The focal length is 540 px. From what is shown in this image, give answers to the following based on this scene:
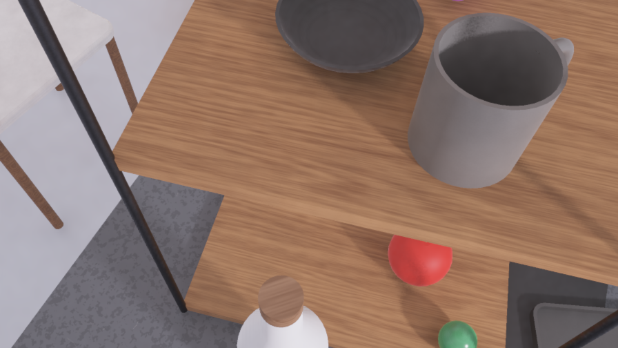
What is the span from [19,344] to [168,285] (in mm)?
209

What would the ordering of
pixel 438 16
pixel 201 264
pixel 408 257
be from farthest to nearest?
pixel 201 264, pixel 408 257, pixel 438 16

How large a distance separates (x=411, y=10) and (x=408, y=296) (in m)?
0.355

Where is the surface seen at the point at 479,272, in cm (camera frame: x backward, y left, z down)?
(-67.2, -21.3, 12.3)

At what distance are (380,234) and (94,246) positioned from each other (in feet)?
1.207

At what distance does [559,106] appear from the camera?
0.416 metres

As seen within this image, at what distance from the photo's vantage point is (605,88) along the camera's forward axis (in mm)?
427

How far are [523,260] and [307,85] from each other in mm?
201

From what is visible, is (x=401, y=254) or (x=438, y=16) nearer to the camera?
(x=438, y=16)

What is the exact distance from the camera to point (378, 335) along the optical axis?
0.625m

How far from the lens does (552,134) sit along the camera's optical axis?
0.401m

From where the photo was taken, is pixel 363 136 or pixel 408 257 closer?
pixel 363 136

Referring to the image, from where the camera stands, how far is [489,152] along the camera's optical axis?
336 millimetres

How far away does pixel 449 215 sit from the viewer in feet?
1.185

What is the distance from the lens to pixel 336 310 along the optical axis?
0.640 metres

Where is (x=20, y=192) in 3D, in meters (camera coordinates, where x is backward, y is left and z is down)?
(-1.621, 0.870, 0.057)

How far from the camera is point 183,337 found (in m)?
0.633
